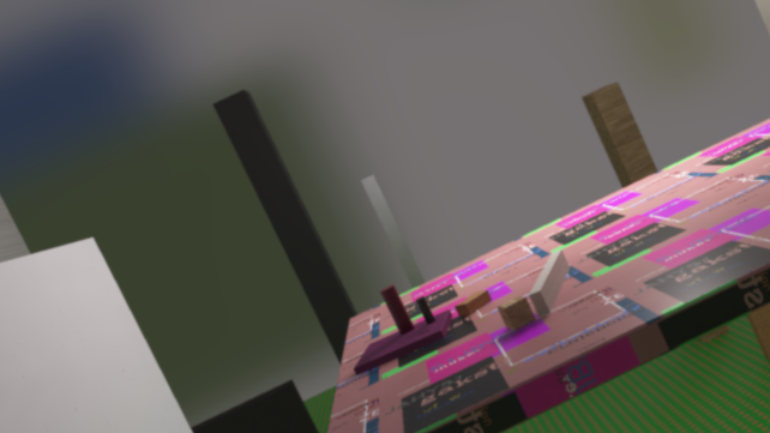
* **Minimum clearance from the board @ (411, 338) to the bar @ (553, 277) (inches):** 4.9
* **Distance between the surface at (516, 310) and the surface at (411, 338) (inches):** 7.1
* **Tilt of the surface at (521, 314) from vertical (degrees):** 0
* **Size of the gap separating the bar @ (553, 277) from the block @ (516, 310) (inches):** 0.2
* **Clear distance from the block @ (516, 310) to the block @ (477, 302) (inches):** 5.9
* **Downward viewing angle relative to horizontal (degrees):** 3
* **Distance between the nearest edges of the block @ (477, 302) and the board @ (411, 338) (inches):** 0.4
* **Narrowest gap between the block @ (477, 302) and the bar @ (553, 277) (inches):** 3.4
